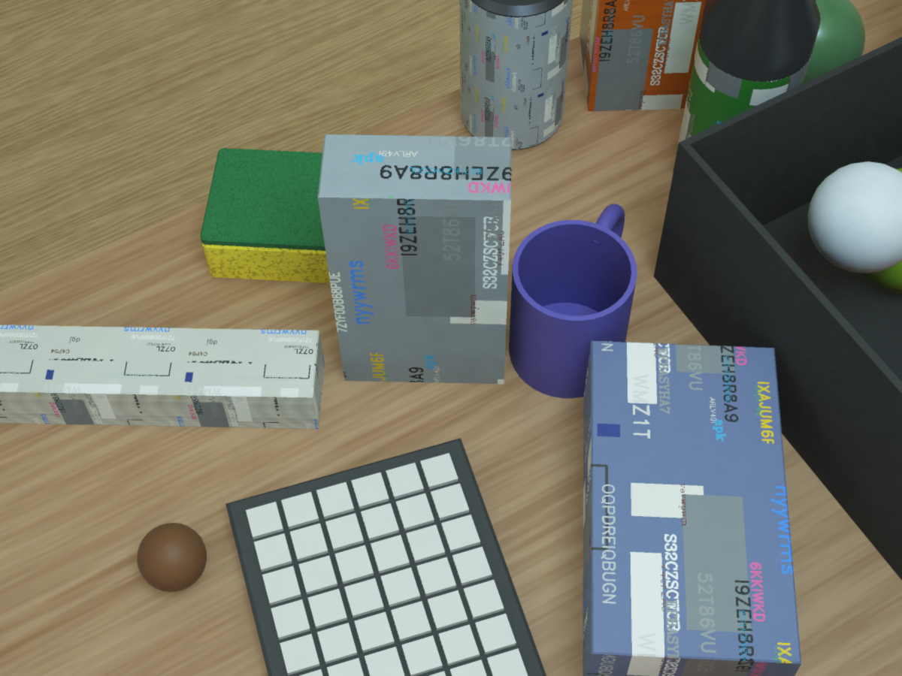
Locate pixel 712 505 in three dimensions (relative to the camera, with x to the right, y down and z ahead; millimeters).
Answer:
(127, 82, 677)

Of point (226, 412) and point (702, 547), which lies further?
point (226, 412)

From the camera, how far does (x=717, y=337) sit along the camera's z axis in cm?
78.6

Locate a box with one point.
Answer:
[685,514]

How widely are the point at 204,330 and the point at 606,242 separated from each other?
22.5 cm

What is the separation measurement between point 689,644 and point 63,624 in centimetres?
31.6

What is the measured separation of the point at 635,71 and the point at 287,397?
30.9 centimetres

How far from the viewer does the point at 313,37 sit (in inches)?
78.10

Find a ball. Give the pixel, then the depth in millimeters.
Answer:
(858, 217), 716 millimeters

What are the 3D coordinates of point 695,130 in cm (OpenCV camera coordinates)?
(14.2, -12.0, 80.7)

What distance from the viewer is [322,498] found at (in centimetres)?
73.0

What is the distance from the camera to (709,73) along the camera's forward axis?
0.766 m

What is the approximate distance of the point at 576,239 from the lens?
2.493ft

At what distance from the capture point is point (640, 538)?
0.668 m

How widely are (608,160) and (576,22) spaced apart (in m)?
1.173

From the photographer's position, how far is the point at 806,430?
740 mm

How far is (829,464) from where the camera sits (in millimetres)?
734

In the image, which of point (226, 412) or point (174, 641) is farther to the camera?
point (226, 412)
